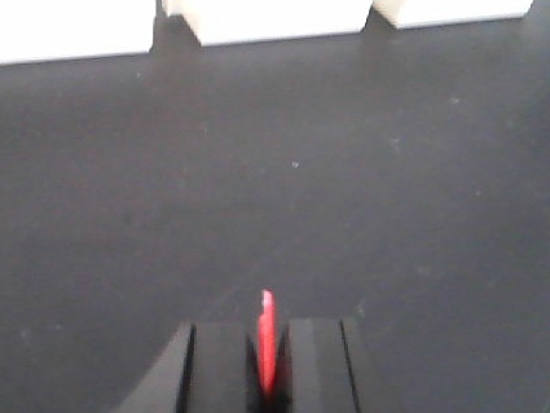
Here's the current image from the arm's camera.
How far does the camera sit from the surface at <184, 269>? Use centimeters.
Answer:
28.3
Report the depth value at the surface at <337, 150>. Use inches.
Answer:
14.4
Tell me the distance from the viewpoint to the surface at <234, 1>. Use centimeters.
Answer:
41.2
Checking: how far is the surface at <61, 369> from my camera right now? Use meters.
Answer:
0.237
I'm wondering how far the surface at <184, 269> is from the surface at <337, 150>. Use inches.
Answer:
5.0
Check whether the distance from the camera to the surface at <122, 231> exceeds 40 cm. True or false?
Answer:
false
